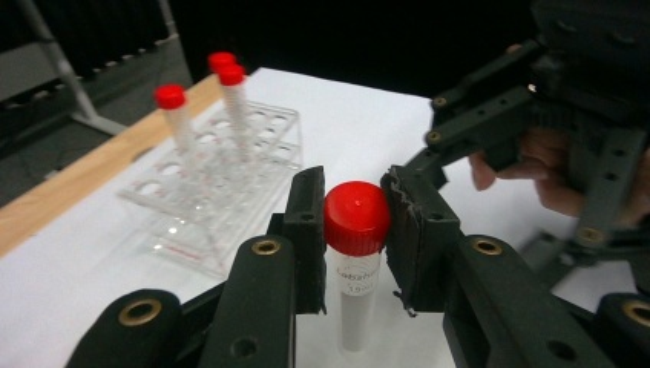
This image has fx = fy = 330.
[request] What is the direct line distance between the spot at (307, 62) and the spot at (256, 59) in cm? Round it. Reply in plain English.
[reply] The Euclidean distance from the spot at (307, 62) to the spot at (256, 59) measures 31cm.
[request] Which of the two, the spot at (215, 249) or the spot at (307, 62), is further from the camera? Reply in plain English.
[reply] Seen from the camera, of the spot at (215, 249) and the spot at (307, 62) the further one is the spot at (307, 62).
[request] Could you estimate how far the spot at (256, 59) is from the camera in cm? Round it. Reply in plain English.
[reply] Judging by eye, the spot at (256, 59) is 142cm from the camera.
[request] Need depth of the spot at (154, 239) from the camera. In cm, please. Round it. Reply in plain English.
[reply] The spot at (154, 239) is at a depth of 30cm.
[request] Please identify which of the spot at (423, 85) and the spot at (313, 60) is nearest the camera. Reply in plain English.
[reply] Of the spot at (313, 60) and the spot at (423, 85), the one nearer the lens is the spot at (423, 85).
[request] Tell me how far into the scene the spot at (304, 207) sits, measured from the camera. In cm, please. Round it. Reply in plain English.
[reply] The spot at (304, 207) is at a depth of 8cm.
